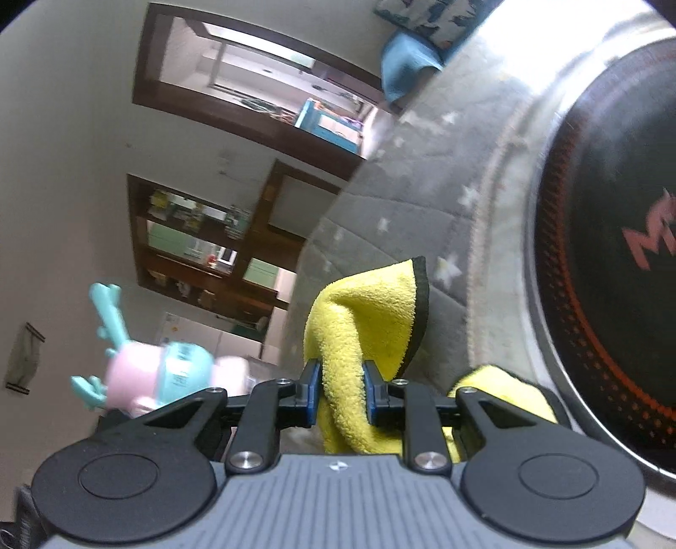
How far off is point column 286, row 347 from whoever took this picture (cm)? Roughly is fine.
Along the camera's viewing axis, point column 286, row 347 is 55 cm out.
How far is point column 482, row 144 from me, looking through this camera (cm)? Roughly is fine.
Measured from the camera, point column 482, row 144 is 21 cm away.
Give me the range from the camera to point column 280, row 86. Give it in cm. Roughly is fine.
Point column 280, row 86 lies at roughly 333 cm from the camera.
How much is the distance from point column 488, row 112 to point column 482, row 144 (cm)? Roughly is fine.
The distance from point column 488, row 112 to point column 482, row 144 is 4 cm.
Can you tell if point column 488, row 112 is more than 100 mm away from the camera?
yes
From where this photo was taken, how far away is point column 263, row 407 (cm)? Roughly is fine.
Measured from the camera, point column 263, row 407 is 8 cm away.
